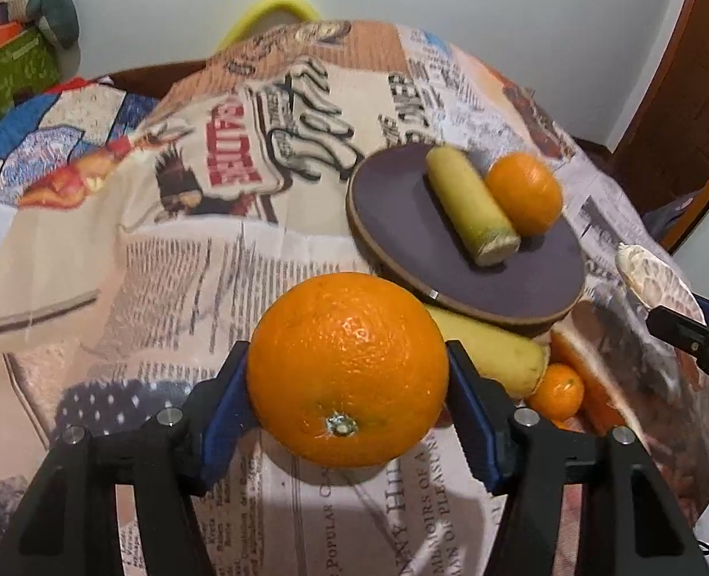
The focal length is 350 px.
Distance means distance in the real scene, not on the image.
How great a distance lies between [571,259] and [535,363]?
0.422 feet

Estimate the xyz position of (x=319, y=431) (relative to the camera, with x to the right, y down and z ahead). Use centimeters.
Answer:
(-0.9, 4.0, 9.1)

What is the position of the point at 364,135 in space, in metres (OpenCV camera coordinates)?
(0.011, -0.154, 0.335)

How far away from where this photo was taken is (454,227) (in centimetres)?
24.9

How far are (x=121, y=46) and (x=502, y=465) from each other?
166.4 cm

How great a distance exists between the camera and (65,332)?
16.8 cm

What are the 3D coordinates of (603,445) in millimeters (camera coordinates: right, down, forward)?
(61, 41, 65)

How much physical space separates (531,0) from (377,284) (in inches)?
69.87

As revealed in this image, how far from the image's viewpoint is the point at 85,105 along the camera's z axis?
1.818 feet

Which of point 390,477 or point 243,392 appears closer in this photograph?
point 243,392

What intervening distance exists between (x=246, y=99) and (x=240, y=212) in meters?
0.166

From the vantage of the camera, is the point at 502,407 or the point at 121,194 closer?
the point at 502,407

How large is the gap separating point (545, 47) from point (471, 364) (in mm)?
1898

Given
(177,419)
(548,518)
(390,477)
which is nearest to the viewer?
(548,518)

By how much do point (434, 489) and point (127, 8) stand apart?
1.629 metres

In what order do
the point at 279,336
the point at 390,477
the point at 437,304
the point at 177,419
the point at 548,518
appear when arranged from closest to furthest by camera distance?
1. the point at 548,518
2. the point at 177,419
3. the point at 279,336
4. the point at 390,477
5. the point at 437,304

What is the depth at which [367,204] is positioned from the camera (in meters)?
0.234

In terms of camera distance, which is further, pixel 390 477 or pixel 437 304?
pixel 437 304

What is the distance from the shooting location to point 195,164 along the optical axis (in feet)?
0.799

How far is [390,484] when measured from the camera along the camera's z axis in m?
0.140

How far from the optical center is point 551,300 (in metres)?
0.213

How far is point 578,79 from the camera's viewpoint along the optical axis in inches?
55.46

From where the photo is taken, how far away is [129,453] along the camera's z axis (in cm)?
6.4
